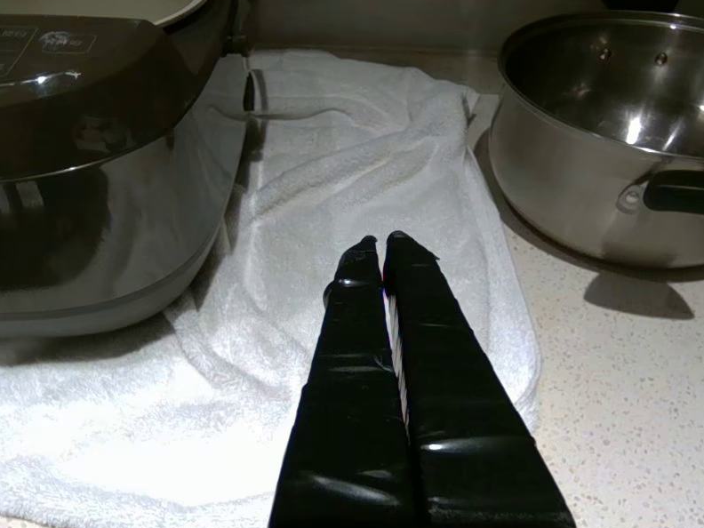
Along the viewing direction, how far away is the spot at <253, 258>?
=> about 43.7 centimetres
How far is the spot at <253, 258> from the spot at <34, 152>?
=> about 19.4 centimetres
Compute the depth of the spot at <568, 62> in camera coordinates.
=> about 54.3 centimetres
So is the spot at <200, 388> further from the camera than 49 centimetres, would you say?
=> no
